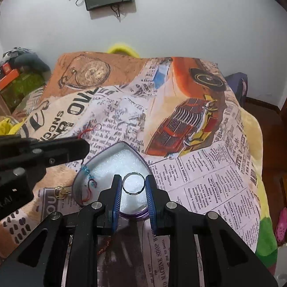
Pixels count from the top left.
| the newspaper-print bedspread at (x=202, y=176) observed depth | 16.8 centimetres |
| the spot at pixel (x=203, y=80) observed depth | 41.6 centimetres |
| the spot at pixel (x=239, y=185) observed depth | 15.4 centimetres |
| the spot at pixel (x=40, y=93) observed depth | 73.2 centimetres |
